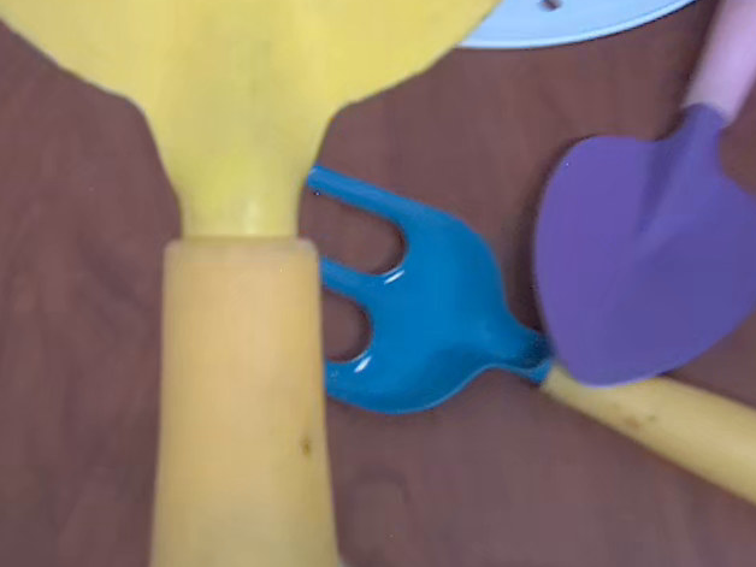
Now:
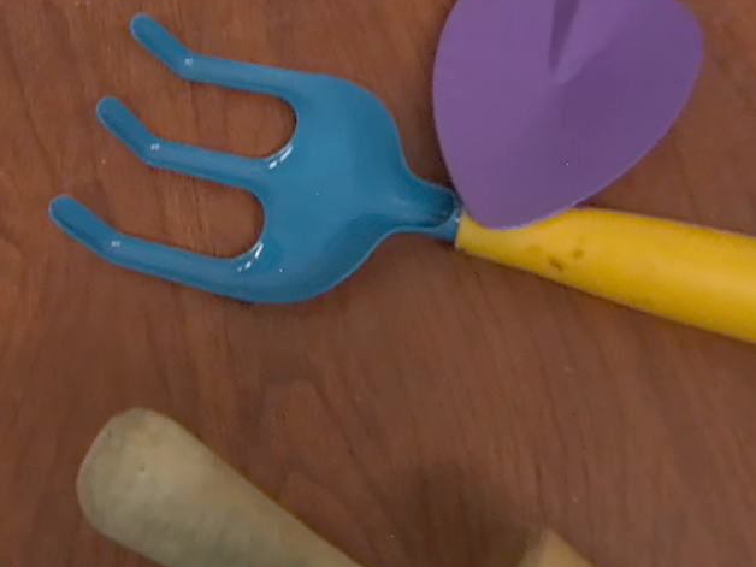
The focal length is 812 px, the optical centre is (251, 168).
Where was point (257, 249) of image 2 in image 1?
[363, 358]
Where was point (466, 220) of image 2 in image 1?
[557, 370]
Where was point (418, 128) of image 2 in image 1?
[513, 271]
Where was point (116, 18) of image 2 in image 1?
hidden
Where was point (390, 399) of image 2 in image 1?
[469, 516]
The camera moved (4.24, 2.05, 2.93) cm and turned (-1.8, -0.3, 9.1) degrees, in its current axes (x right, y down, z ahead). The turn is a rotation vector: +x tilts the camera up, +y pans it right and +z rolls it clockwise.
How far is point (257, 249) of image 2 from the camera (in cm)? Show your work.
Same point in image 1: (363, 358)
Lens distortion: small, but non-square pixels can throw off triangulation
Depth ≈ 22.5 cm
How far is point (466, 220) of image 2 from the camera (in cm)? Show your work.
Same point in image 1: (557, 370)
Lens distortion: small, but non-square pixels can throw off triangulation
Depth ≈ 21.2 cm
